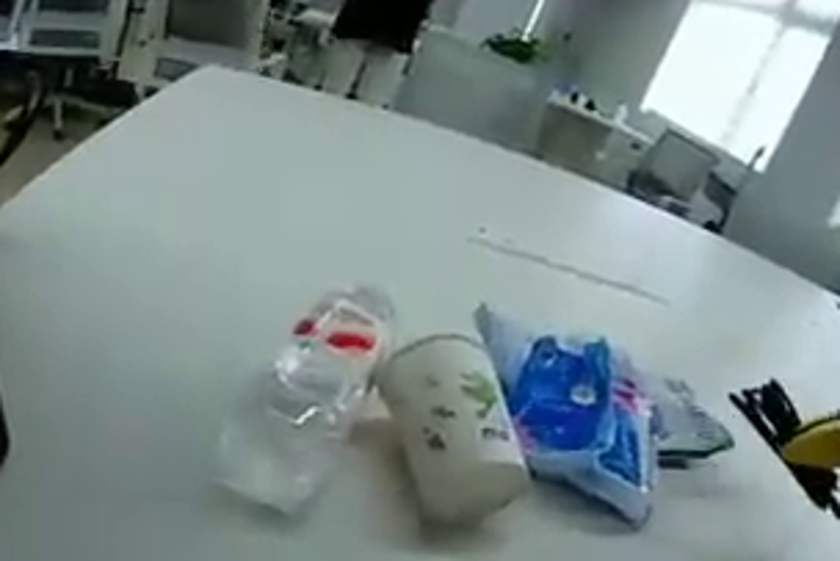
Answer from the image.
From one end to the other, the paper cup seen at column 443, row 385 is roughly 0.096 meters.
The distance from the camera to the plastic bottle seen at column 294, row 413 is 0.271 meters.
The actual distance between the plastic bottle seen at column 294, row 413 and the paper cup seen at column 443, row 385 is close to 0.076 meters.
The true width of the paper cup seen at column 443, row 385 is 0.054 meters.
